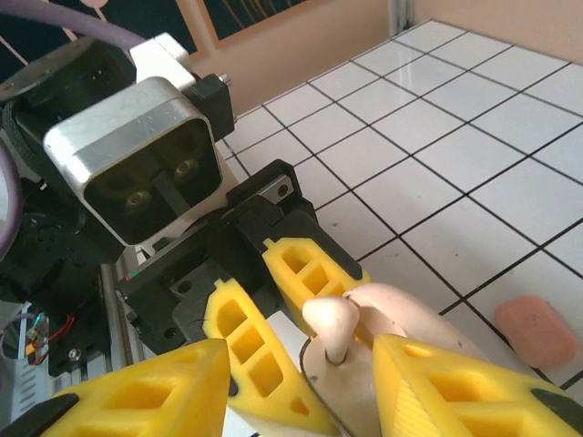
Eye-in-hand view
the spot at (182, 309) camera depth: 0.130 m
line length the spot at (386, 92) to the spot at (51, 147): 0.599 m
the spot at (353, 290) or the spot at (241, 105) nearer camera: the spot at (353, 290)
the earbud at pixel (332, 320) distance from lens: 0.102 m
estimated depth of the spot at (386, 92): 0.611 m
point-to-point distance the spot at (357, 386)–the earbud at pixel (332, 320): 0.022 m
